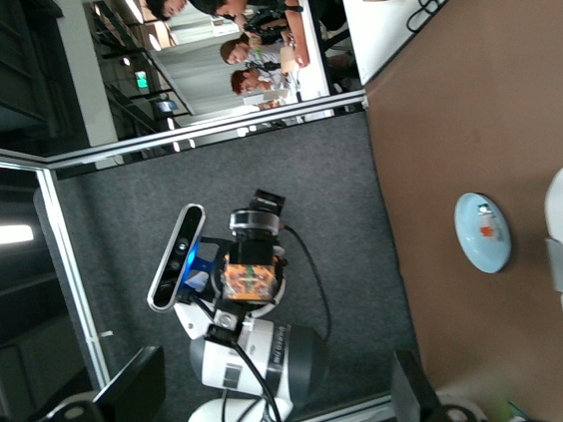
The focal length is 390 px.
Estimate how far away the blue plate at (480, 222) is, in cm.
87.1
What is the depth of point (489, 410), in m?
1.05
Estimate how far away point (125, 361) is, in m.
1.48
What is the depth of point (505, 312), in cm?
86.4
